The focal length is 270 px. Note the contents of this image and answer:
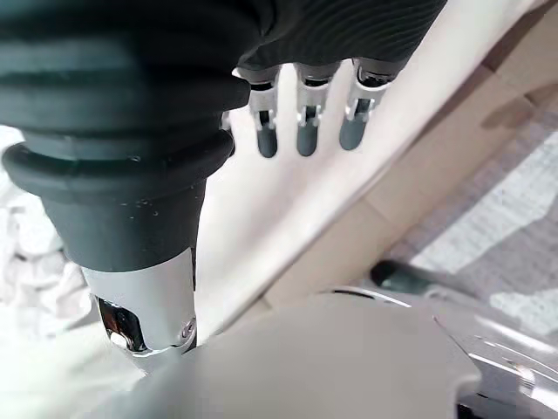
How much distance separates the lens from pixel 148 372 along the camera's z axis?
0.319ft

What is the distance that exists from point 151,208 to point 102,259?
20 mm

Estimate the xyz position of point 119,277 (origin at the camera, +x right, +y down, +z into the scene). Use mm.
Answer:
(-38, 14, 72)

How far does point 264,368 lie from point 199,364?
0.078 ft

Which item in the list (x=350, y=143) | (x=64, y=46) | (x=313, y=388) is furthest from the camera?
(x=350, y=143)

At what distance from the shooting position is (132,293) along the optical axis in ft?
0.249

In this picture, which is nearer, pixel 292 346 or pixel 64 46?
pixel 64 46

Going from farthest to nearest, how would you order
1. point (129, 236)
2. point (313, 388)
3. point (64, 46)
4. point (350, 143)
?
1. point (350, 143)
2. point (313, 388)
3. point (129, 236)
4. point (64, 46)

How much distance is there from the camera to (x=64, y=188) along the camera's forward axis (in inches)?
2.09

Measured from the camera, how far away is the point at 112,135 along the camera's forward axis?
0.049 m

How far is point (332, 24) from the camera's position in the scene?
0.254ft

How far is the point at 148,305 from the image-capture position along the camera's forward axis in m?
0.080

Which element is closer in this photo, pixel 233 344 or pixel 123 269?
pixel 123 269

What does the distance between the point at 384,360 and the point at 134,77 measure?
0.456ft

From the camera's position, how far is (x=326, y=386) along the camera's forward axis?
0.314ft

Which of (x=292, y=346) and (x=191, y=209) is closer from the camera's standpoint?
(x=191, y=209)

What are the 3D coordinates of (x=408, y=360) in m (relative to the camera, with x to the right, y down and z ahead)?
(0.068, 0.066, 0.131)

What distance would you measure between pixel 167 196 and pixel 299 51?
64 mm

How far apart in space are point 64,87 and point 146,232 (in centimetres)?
3.3

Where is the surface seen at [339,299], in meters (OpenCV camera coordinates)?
(0.043, 0.045, 0.161)

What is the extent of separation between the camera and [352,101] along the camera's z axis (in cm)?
14.6

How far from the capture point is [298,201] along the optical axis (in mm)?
361
